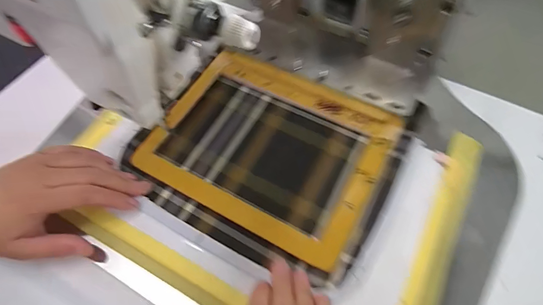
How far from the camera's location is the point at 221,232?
11.71 inches

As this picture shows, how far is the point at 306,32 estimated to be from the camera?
15.20 inches

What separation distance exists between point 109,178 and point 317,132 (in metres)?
0.200

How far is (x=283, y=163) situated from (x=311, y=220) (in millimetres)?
63

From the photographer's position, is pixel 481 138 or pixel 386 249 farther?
pixel 481 138

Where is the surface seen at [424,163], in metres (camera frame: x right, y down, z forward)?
(0.145, 0.010, 0.323)

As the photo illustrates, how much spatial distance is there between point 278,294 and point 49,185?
19.8cm

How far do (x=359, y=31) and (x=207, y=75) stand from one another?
17.2 cm

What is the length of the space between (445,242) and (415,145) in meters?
0.095

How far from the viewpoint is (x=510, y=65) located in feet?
1.252

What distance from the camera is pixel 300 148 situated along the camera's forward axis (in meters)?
0.338

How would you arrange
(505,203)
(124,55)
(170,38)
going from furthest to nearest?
(505,203)
(170,38)
(124,55)

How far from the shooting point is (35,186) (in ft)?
0.881

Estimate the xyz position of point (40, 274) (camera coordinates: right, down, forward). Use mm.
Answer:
(-191, 101, 281)

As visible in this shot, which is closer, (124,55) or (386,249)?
(124,55)

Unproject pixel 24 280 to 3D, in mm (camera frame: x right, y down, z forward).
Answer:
(-203, 105, 279)

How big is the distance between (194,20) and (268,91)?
0.516 feet

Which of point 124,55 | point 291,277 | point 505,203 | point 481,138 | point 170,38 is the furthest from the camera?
point 481,138

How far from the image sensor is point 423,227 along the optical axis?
292 mm

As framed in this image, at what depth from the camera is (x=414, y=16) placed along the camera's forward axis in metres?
0.309

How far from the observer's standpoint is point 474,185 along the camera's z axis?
31.0 centimetres

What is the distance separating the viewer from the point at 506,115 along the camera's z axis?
35.1 cm

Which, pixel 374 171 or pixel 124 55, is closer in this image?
pixel 124 55
